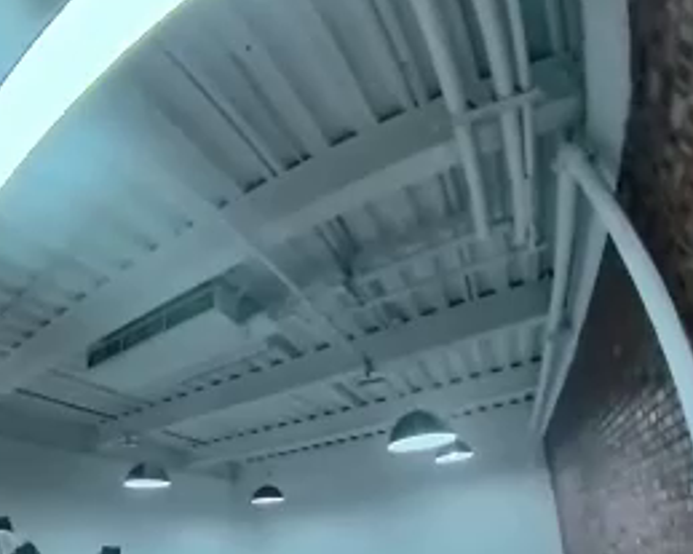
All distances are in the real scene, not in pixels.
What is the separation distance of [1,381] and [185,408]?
6.425ft

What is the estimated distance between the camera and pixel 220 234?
2.126m

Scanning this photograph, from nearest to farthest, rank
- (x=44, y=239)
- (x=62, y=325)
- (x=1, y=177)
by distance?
(x=1, y=177) < (x=44, y=239) < (x=62, y=325)

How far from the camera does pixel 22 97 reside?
0.924 meters

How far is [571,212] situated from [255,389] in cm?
301.9

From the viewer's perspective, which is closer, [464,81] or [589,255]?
[464,81]

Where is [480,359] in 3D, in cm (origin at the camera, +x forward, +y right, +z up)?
(468.3, 154.9, -88.3)

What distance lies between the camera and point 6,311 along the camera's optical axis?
2.389 m

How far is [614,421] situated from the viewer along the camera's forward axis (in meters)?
2.387

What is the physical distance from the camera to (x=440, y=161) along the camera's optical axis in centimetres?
188.6

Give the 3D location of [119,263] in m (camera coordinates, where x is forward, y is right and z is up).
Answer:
(2.379, -1.418, 0.152)

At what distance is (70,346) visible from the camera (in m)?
2.412

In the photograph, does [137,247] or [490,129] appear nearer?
[490,129]

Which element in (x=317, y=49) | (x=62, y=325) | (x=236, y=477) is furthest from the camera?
(x=236, y=477)

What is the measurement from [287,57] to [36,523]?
16.669 ft

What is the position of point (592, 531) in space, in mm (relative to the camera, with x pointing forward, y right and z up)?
(3150, 2415, -2098)

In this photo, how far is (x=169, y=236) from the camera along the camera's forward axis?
2.327 metres

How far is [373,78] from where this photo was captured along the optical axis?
74.34 inches

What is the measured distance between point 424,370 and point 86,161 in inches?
158.05

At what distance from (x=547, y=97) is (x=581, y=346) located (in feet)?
6.232

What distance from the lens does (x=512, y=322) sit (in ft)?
10.778

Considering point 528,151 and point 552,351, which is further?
point 552,351

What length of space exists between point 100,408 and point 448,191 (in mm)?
4364
